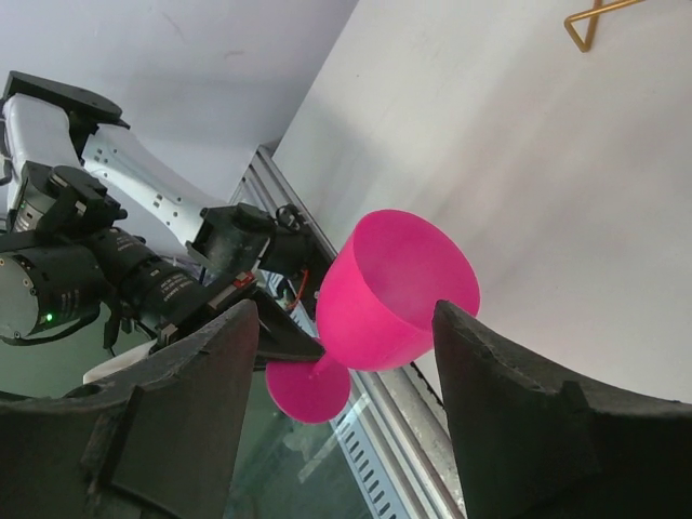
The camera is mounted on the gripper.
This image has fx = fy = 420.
pixel (147, 214) distance from lens: 79 cm.
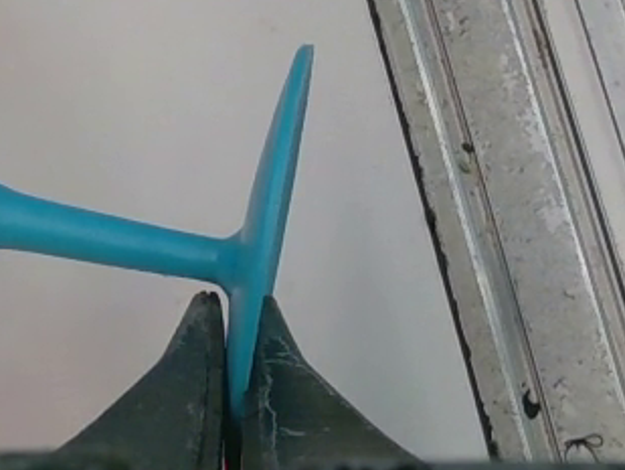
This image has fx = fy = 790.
pixel (532, 381) distance from lens: 24 cm.
